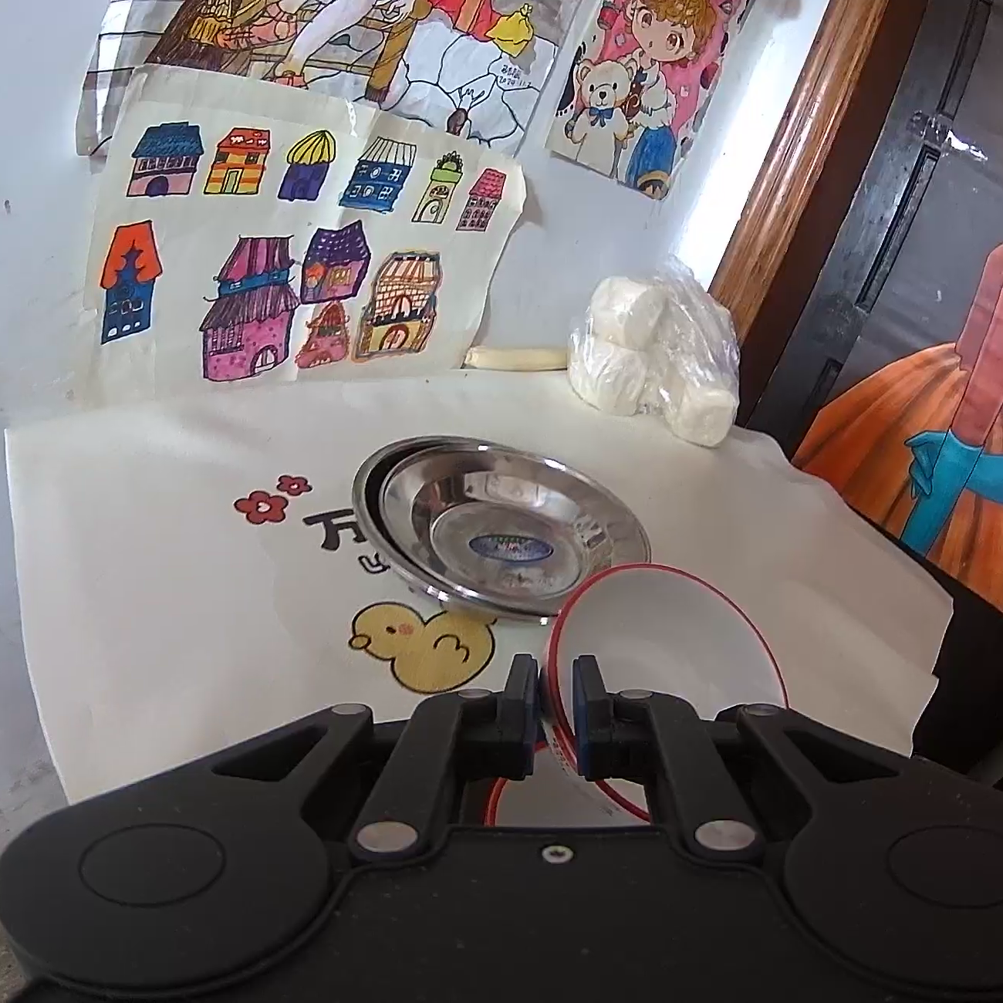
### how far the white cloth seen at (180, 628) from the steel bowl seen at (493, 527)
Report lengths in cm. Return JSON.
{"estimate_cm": 19.3}

